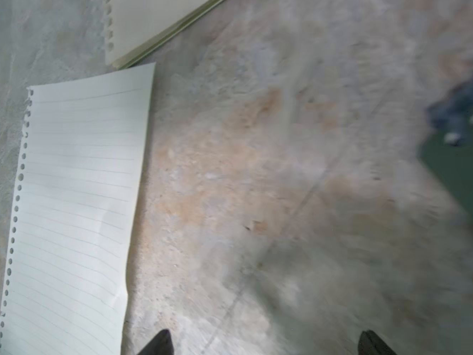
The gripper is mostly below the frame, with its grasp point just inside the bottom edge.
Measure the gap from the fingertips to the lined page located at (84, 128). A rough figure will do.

8 in.

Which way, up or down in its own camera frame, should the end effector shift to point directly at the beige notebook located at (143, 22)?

Up.

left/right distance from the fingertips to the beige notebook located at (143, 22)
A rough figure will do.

3 in left.

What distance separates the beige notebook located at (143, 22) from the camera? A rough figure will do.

7 in.

